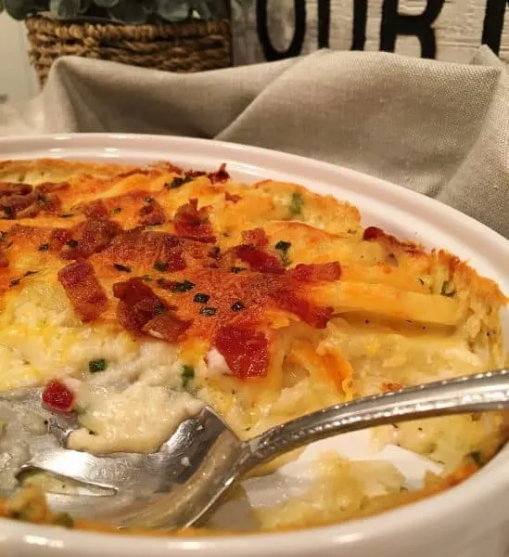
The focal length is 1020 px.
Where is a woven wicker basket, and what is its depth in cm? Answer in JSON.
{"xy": [133, 45], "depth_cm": 82.4}
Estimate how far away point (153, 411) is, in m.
0.486
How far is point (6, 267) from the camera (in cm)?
55.4
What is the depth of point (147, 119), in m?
0.814
